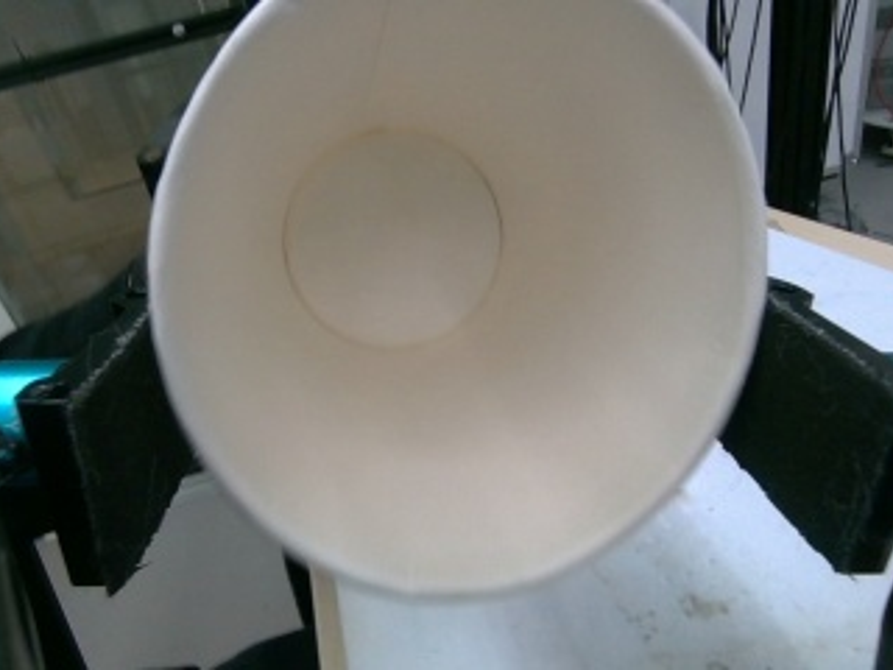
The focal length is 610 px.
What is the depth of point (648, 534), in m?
0.339
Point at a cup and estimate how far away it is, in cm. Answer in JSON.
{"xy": [447, 280], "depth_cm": 14.6}
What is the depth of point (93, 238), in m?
2.261
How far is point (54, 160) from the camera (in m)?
2.119
